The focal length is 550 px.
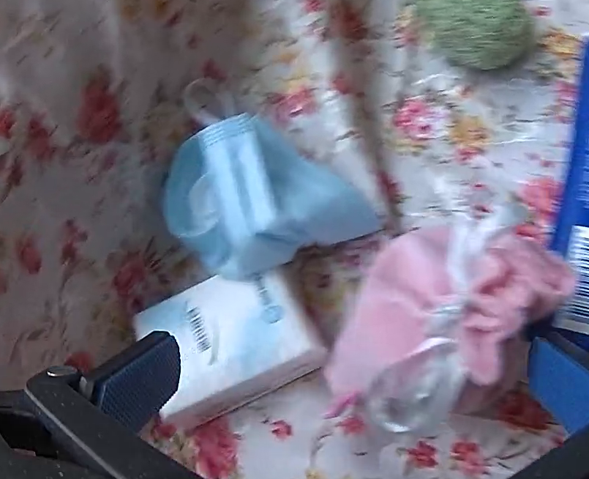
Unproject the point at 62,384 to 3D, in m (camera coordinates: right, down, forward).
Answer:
(-0.042, 0.026, 0.089)

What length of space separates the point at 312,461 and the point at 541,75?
0.748ft

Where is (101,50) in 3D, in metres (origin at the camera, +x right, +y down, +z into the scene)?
(-0.082, -0.077, 0.208)

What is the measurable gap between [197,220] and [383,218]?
0.263ft

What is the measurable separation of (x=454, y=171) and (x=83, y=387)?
205 millimetres

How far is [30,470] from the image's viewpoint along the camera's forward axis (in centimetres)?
6.2

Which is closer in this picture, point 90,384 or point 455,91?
point 90,384

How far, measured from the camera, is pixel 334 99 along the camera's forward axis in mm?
258

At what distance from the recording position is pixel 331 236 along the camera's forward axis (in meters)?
0.221

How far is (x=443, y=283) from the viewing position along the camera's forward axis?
128 mm

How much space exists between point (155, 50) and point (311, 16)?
0.085 meters

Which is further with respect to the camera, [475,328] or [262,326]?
[262,326]

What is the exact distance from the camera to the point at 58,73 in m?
0.196

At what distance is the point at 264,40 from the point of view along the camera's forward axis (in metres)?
0.274

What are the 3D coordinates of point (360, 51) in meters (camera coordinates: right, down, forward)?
(0.036, -0.106, 0.294)

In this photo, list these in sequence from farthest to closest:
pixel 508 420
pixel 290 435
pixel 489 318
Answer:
pixel 290 435
pixel 508 420
pixel 489 318

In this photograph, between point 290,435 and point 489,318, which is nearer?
point 489,318

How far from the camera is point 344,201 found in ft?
0.726

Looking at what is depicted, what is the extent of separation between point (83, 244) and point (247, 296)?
71mm

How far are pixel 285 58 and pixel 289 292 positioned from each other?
0.127 meters

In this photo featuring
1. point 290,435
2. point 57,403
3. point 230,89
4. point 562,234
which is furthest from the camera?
point 230,89

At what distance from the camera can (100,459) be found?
0.068m

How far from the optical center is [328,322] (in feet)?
0.764
